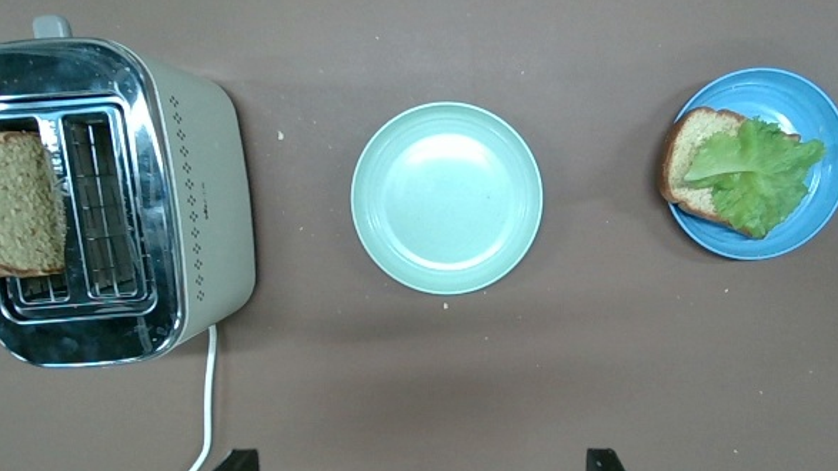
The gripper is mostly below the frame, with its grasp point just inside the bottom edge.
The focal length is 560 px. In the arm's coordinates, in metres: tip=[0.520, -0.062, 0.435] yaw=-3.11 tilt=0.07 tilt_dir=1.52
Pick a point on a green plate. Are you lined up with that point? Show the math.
Green plate: at (447, 197)
Spot straight below the gripper: (452, 246)
Gap right in the picture: about -0.004 m
Gap up in the picture: about 0.052 m
Picture right, in the arm's axes = (cos(yaw), sin(yaw)) = (cos(-3.11), sin(-3.11)) = (-1.000, -0.032)
Picture up, in the arm's axes = (-sin(yaw), cos(yaw)) = (0.032, -1.000)
Move = gap right * picture right + gap up * picture up = -0.004 * (-1.000, -0.032) + 0.052 * (0.032, -1.000) = (0.006, -0.052) m
New position = tip + move = (0.520, -0.062) + (0.006, -0.052) = (0.526, -0.114) m
Distance to move = sqrt(0.006^2 + (-0.052)^2) = 0.052 m
Lined up (within 0.02 m)? 0.052 >= 0.02, so no
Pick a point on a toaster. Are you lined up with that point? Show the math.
Toaster: at (117, 201)
Spot straight below the gripper: (452, 246)
Gap right in the picture: about -0.259 m
Gap up in the picture: about 0.064 m
Picture right, in the arm's axes = (cos(yaw), sin(yaw)) = (cos(-3.11), sin(-3.11)) = (-1.000, -0.032)
Picture up, in the arm's axes = (-sin(yaw), cos(yaw)) = (0.032, -1.000)
Move = gap right * picture right + gap up * picture up = -0.259 * (-1.000, -0.032) + 0.064 * (0.032, -1.000) = (0.261, -0.056) m
New position = tip + move = (0.520, -0.062) + (0.261, -0.056) = (0.781, -0.118) m
Distance to move = sqrt(0.261^2 + (-0.056)^2) = 0.267 m
Lined up (within 0.02 m)? 0.267 >= 0.02, so no
